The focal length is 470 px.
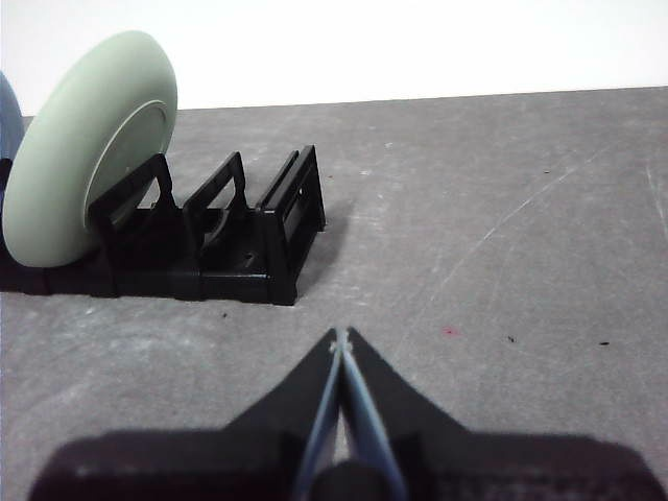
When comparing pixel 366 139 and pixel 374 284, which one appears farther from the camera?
pixel 366 139

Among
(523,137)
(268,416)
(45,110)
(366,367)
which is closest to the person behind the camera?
(268,416)

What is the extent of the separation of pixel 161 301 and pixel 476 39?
588mm

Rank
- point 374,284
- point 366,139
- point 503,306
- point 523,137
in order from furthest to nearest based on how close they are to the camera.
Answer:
point 366,139 > point 523,137 > point 374,284 > point 503,306

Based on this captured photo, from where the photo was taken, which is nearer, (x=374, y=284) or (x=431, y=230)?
(x=374, y=284)

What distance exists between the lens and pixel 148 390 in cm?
28.7

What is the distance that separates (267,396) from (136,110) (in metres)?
0.302

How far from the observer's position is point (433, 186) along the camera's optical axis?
1.581 ft

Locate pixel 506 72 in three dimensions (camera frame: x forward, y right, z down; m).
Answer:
(0.710, 0.247, -0.265)

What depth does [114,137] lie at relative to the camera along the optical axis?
31.8 centimetres

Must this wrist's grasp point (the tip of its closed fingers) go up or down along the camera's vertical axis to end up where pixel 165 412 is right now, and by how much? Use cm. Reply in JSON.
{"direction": "down", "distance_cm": 6.5}

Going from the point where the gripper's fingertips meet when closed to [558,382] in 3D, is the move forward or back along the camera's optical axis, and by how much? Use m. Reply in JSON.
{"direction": "forward", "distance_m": 0.139}

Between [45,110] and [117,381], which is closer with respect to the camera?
[45,110]

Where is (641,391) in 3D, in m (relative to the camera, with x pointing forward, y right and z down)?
(0.251, 0.159, 0.076)

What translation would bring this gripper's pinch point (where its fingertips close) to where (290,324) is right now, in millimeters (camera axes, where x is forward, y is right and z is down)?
(204, -37, 23)

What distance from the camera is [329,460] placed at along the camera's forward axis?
0.109 metres

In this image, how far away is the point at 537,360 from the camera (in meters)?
0.277

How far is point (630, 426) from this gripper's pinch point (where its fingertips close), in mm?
191

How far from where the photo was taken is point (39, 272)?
37.2 cm

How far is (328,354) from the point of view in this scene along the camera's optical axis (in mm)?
109

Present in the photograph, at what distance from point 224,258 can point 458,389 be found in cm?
21.5

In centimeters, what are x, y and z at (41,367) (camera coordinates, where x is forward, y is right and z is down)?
(31.2, -19.9, 7.9)

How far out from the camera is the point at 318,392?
0.298 ft

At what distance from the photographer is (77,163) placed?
0.979 ft

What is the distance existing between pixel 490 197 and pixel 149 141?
12.11 inches

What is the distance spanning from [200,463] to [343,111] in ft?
2.349

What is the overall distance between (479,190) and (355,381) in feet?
1.301
